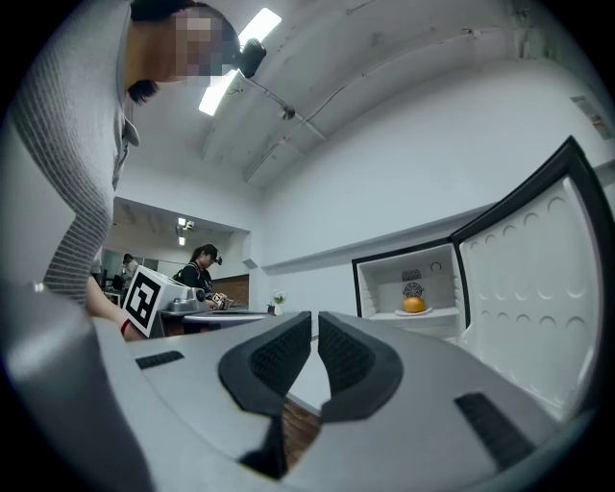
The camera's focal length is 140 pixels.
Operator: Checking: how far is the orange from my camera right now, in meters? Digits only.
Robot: 0.48
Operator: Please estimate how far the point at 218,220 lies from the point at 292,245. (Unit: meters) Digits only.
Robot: 1.30
